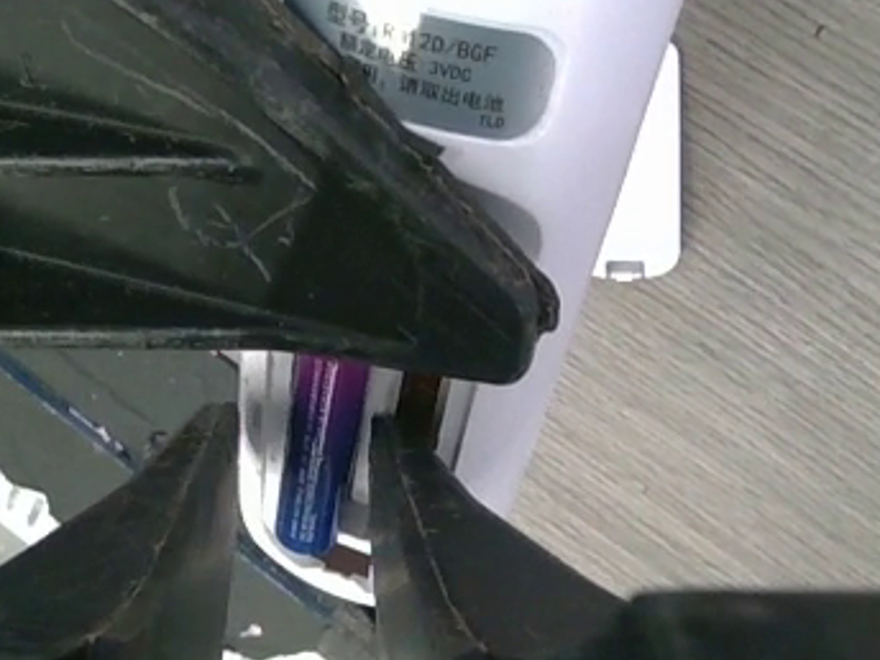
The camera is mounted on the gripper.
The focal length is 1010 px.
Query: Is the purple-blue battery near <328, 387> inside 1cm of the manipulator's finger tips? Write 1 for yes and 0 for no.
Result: 0
